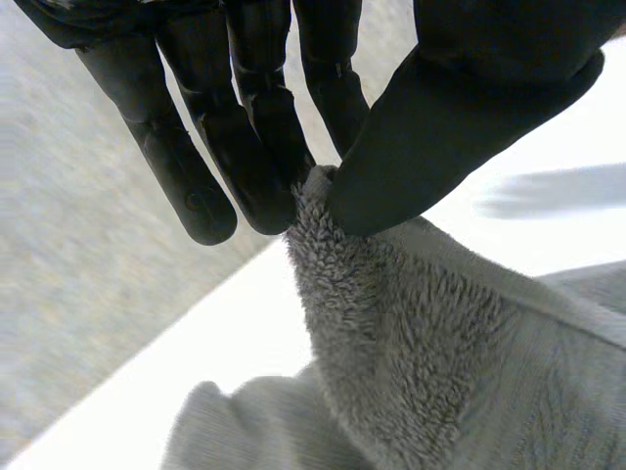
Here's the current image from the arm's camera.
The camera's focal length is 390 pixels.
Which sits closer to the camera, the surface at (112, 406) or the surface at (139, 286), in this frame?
surface at (112, 406)
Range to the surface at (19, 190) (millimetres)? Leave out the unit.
593
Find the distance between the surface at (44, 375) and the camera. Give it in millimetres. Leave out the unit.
632
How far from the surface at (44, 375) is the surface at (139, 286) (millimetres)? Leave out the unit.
204
